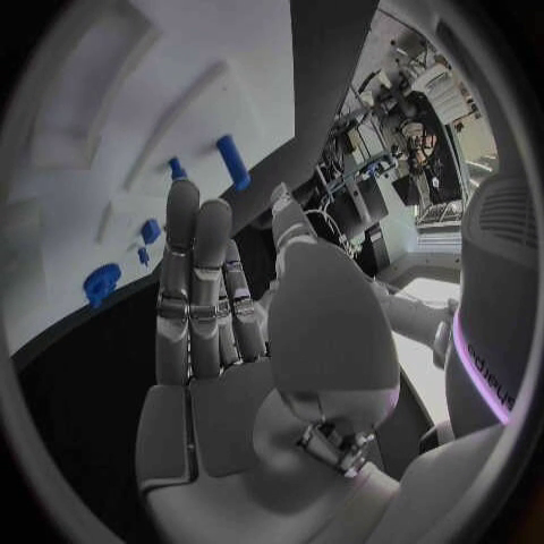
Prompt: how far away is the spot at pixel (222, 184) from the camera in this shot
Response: It's roughly 212 mm from the lens.

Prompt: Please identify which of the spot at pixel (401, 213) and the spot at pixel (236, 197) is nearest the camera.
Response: It looks like the spot at pixel (236, 197) is nearer.

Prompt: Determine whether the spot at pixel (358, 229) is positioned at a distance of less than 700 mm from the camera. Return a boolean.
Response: False

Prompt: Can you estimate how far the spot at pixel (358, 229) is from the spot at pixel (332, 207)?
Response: ~262 mm

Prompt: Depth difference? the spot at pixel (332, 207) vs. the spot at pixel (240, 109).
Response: It's 1032 mm farther away.

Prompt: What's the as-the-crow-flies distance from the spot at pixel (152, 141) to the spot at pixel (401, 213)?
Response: I'd say 3778 mm.

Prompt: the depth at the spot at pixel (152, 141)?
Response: Maybe 76 mm.

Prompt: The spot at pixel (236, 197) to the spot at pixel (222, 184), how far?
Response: Best guess: 94 mm.

